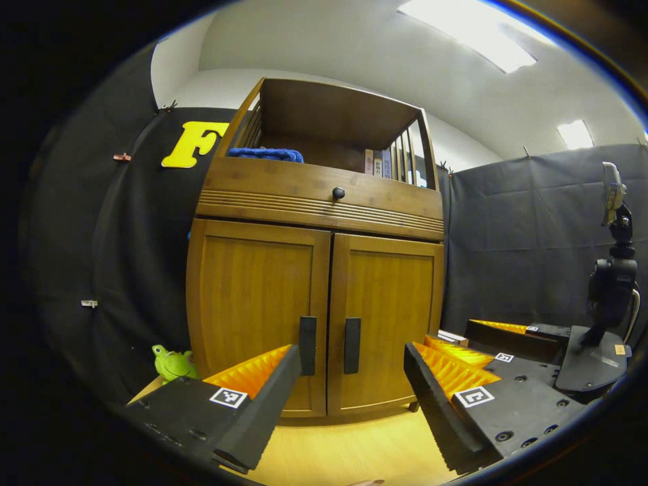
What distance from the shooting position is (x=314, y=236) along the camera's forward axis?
42.9cm

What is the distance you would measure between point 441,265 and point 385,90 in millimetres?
2251

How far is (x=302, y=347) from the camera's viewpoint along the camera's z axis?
1.178 ft

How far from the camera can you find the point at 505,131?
5.299 feet

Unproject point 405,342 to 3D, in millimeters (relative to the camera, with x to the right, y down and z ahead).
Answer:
(186, 270, 436)

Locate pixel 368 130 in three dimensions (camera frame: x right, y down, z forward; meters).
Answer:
(0.175, -0.553, 0.802)

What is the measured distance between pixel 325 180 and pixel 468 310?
3.920ft

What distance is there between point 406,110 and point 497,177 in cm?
87.1

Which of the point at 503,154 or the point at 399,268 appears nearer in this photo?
the point at 399,268

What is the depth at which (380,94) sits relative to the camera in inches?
67.82

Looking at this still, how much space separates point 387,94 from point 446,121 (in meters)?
0.820

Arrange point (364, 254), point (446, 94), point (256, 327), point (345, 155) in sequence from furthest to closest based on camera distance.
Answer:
point (446, 94), point (345, 155), point (364, 254), point (256, 327)

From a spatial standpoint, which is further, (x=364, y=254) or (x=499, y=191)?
(x=499, y=191)

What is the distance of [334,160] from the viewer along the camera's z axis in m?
0.883

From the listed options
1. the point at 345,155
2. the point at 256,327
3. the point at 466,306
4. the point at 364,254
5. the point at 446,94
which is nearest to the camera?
the point at 256,327

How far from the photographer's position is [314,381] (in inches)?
14.84

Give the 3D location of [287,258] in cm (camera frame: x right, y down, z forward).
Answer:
(-7.0, 3.3, 41.3)

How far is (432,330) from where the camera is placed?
455 mm

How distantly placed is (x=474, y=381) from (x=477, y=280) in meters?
1.278

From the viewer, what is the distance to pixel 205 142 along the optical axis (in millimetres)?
873

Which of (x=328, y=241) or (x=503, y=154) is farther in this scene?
(x=503, y=154)

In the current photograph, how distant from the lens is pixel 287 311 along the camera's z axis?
15.56 inches

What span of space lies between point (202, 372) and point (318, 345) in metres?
0.278
